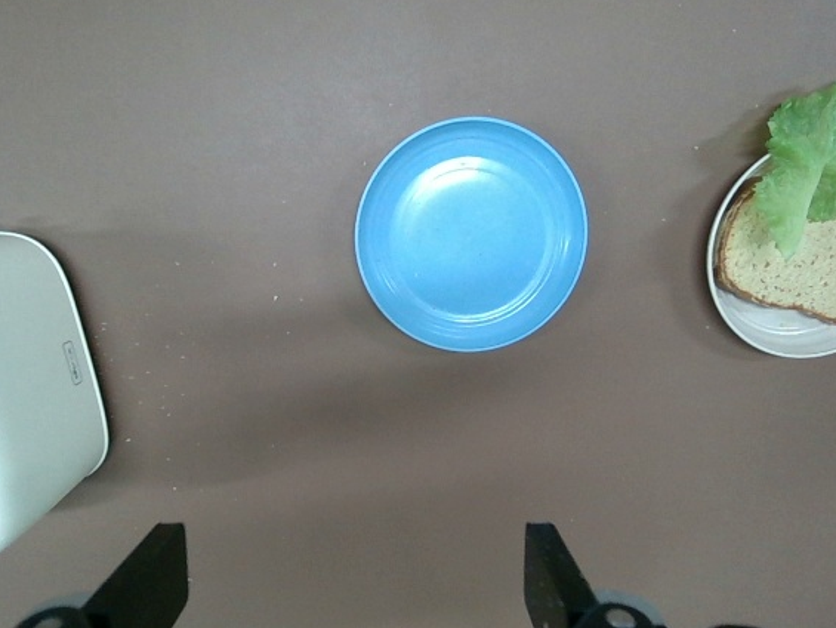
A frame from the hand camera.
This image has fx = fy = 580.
[request] Where does the white toaster sit laterally compared with the fingertips? Round it. Write numbers in words.
[reply] left by twenty-six centimetres
[request] How far ahead of your fingertips is the white toaster, counting only the way the gripper faces? Round it. Write numbers in words.
[reply] twenty-three centimetres
[request] How far is the blue plate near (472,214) in front of your fingers, counting only the gripper's forward direction? Round it. Write numbers in words.
[reply] thirty-five centimetres
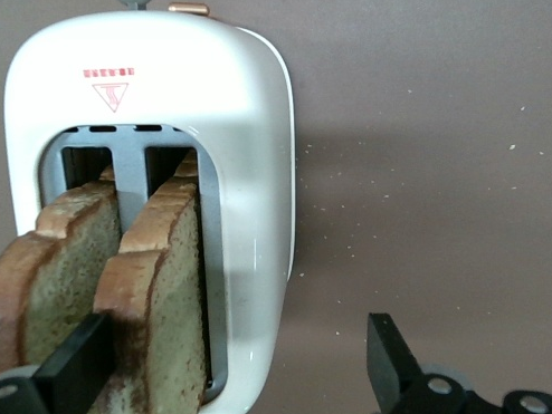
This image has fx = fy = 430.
[request] Where does the slice near (43,281) sit laterally compared with the fingertips? Round it. Write numbers in words.
[reply] left by seven centimetres
[request] How far ahead of your fingertips is the toaster, counting only the way the gripper faces? Round it. Write numbers in words.
[reply] three centimetres
